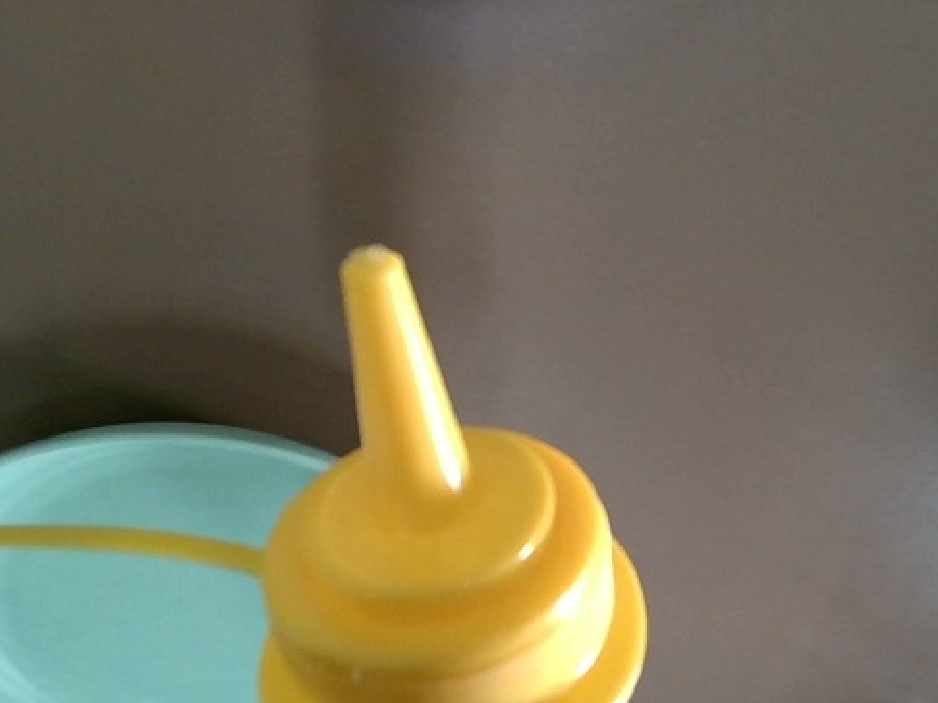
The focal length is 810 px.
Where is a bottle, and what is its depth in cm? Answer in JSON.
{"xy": [451, 666], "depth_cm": 10.3}
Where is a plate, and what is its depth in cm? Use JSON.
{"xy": [81, 664], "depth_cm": 29.4}
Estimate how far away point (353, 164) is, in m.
0.22
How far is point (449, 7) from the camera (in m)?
0.20
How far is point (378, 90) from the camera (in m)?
0.21
